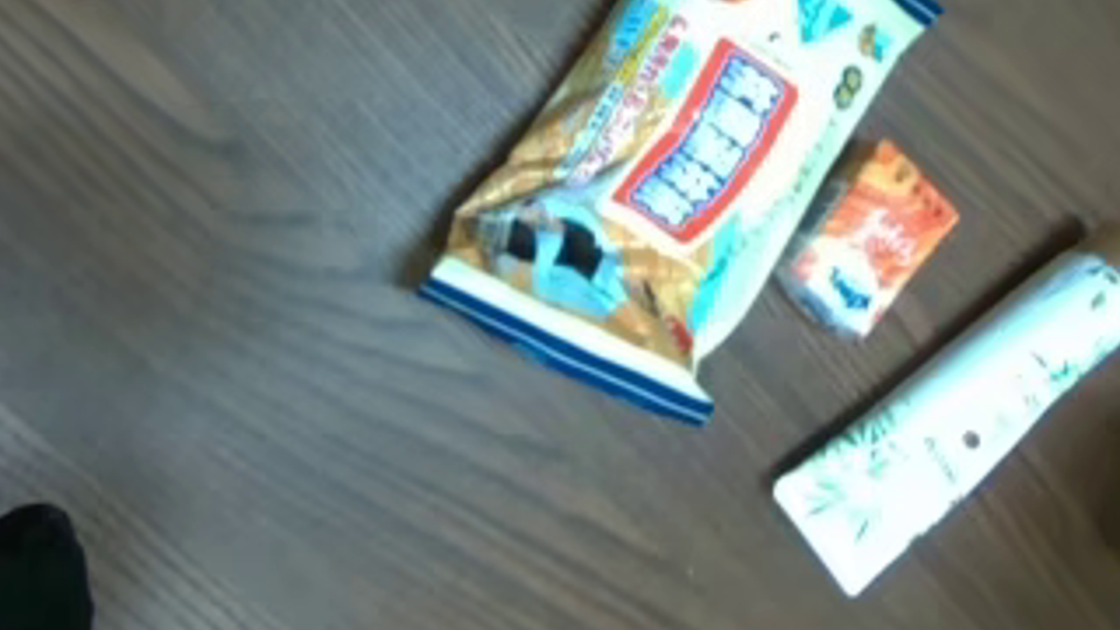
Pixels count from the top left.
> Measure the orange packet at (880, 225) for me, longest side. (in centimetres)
7.9cm
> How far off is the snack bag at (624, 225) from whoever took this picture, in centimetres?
46.2cm
